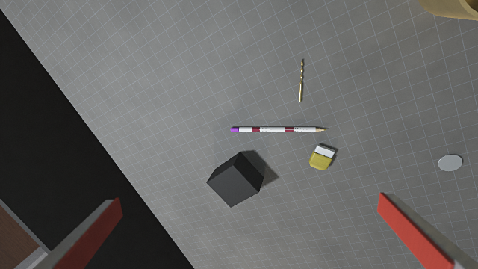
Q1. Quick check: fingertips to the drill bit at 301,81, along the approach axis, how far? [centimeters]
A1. 26.2

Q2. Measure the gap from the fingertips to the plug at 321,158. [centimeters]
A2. 30.0

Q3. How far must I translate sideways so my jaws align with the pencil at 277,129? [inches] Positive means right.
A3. 1.9

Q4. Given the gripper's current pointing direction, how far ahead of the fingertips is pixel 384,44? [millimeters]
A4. 233

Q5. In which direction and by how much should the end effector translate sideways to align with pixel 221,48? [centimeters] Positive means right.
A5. -3.3

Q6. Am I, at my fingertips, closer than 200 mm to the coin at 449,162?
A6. No.

